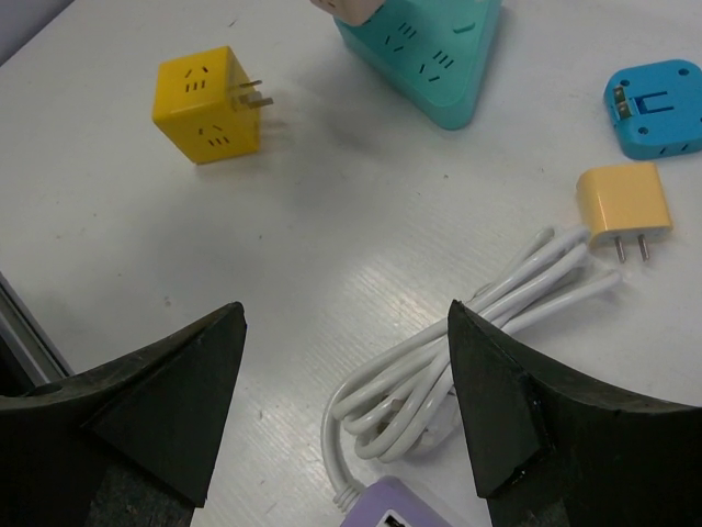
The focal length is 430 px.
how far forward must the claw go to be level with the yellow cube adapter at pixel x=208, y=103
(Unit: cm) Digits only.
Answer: 19.7
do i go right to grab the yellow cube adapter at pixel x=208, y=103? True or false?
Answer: False
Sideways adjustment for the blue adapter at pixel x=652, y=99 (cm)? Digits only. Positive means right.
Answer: 19.4
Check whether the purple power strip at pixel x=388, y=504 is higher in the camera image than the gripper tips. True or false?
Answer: False
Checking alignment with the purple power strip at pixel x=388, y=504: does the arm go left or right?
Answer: right
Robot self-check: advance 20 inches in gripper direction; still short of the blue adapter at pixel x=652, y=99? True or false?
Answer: False
